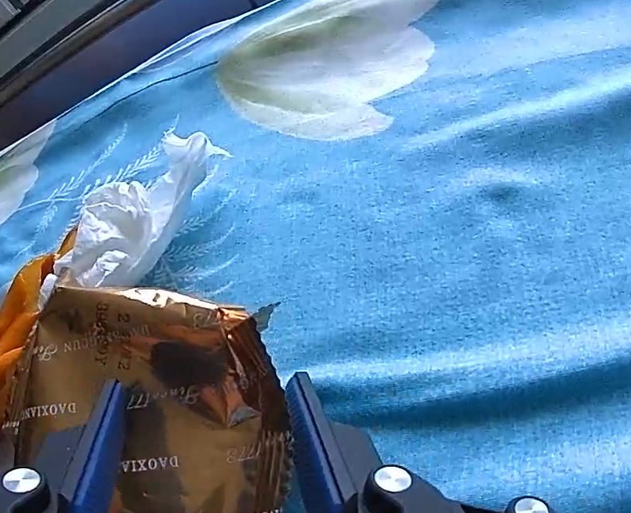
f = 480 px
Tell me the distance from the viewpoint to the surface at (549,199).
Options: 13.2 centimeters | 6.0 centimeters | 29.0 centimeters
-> 13.2 centimeters
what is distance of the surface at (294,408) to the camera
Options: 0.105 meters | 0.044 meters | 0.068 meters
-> 0.105 meters
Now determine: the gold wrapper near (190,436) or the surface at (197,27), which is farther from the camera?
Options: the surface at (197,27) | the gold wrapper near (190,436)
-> the surface at (197,27)
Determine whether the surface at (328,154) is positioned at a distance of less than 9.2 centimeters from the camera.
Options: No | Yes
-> No
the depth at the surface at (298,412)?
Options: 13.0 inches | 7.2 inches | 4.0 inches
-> 4.0 inches
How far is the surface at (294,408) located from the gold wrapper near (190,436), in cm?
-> 2.6 centimeters
